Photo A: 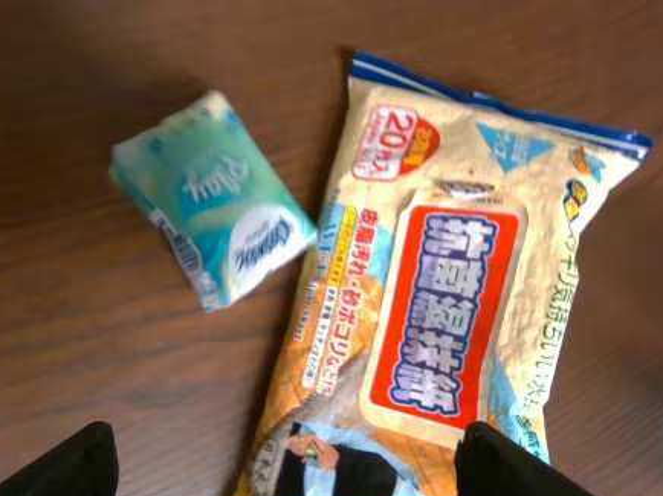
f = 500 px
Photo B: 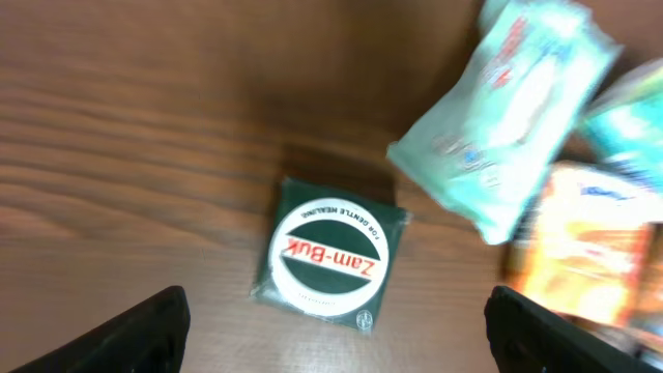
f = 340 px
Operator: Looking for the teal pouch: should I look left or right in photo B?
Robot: right
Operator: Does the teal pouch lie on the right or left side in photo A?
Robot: left
